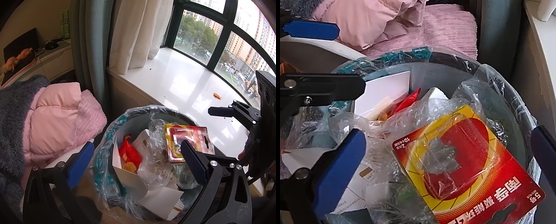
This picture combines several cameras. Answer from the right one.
Compute the depth of the spot at pixel (467,61) in camera coordinates.
=> 21.7 cm
Compute the depth of the pink padded jacket at (372,5) in camera coordinates.
=> 27.1 cm
Compute the depth of the spot at pixel (412,130) in camera coordinates.
=> 19.2 cm
